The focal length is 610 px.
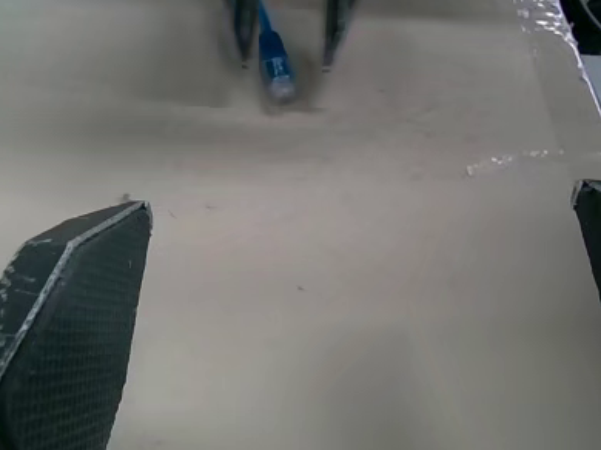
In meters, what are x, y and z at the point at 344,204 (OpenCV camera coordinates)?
(0.014, -0.007, 0.194)

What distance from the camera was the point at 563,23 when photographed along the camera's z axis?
26.2 centimetres

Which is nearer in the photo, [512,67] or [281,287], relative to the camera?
[281,287]

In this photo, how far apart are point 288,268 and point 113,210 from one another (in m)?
0.089

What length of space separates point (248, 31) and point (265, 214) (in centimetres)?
8.5

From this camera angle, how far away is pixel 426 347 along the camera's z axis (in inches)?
6.32

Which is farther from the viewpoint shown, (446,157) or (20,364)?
(446,157)

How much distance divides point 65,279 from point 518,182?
6.49 inches

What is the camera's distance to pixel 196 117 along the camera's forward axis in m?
0.216

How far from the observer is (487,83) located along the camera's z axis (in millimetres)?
231

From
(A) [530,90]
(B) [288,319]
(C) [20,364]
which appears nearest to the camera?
(C) [20,364]

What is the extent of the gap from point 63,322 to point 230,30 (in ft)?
0.648

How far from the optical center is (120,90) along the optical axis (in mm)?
225

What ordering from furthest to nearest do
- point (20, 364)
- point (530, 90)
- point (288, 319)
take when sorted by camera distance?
point (530, 90), point (288, 319), point (20, 364)

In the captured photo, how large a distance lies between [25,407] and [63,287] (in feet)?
0.044

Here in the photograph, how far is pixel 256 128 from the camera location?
214 millimetres

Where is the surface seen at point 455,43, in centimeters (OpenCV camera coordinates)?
(6.4, -7.5, 24.5)

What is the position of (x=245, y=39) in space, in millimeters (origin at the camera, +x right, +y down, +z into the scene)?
(-21, -73, 234)

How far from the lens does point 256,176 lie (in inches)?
7.89

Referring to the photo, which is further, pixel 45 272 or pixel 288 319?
pixel 288 319

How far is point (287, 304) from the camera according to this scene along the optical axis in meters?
0.169

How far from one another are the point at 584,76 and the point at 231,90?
0.467ft

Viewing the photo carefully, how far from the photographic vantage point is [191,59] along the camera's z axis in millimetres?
235
